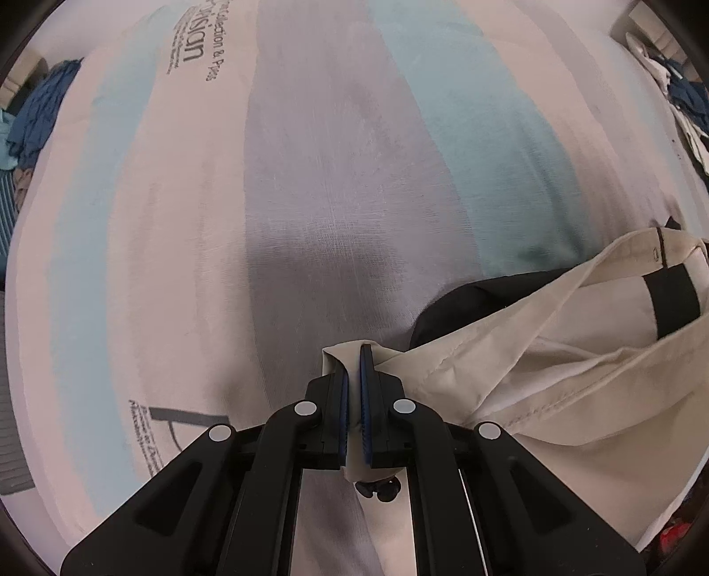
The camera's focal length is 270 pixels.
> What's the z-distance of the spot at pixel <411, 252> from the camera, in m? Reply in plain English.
The spot at pixel <411, 252> lies at roughly 0.157m from the camera.
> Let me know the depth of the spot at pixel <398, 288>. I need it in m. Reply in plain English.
From the viewpoint of this photo, the spot at pixel <398, 288> is 0.154m away.
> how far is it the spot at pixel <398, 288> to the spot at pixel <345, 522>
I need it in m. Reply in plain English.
Measured in 3D, the distance from the spot at pixel <398, 288> to the spot at pixel <345, 522> is 0.155m.
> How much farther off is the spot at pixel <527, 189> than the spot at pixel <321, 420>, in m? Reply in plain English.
The distance from the camera to the spot at pixel <527, 189> exceeds that to the spot at pixel <321, 420> by 0.094m.
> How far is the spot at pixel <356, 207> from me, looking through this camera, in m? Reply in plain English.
From the lens, the spot at pixel <356, 207> is about 0.155m away.
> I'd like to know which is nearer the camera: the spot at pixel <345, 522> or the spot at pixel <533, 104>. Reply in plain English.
Of the two, the spot at pixel <345, 522> and the spot at pixel <533, 104>, the one nearest the camera is the spot at pixel <345, 522>.
